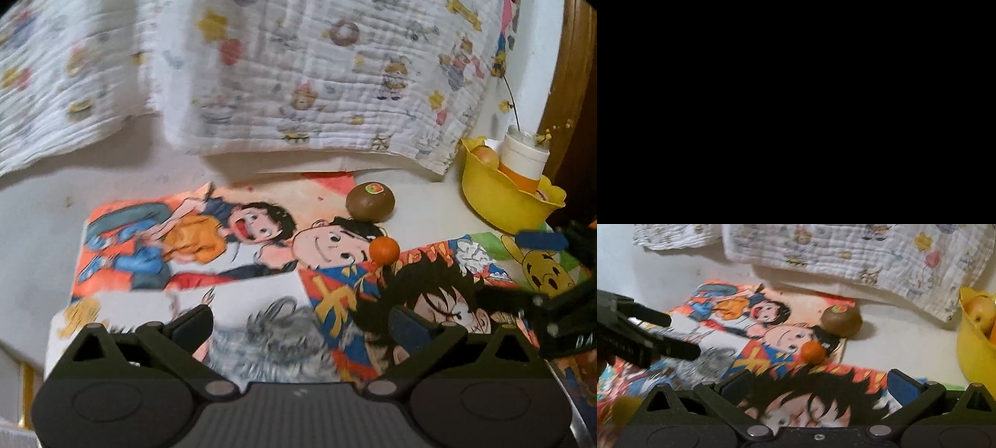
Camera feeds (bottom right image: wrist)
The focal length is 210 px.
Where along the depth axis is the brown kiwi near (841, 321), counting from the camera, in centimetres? 31.0 cm
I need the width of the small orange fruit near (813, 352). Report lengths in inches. 1.4 in
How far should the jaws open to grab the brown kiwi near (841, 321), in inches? 2.6 in
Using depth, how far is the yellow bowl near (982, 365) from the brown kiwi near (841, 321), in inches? 8.4 in
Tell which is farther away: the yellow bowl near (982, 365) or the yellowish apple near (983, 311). the yellowish apple
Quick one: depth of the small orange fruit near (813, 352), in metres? 0.271 m
